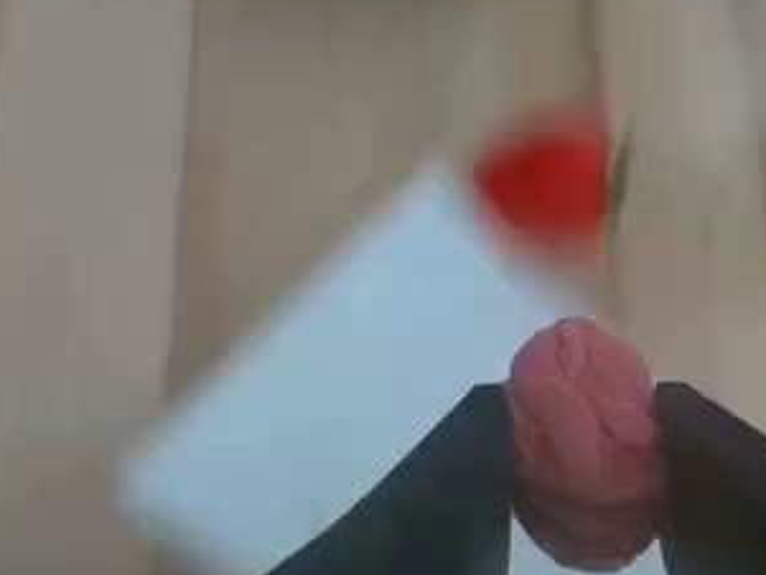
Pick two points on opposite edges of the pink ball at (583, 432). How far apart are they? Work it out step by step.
Actual span ≈ 3.2 cm
Endpoints: (571, 318), (599, 571)
Span in the image = sqrt((599 - 571)^2 + (571 - 318)^2) = 255 px
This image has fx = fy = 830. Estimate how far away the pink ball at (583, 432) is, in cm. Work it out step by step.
Depth = focal length * actual span / span in the image = 830 * 3.2 / 255 = 10.4 cm
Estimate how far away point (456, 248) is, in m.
0.243
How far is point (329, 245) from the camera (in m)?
0.232
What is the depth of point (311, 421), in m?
0.212
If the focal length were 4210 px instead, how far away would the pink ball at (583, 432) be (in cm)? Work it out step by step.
Depth = focal length * actual span / span in the image = 4210 * 3.2 / 255 = 52.8 cm
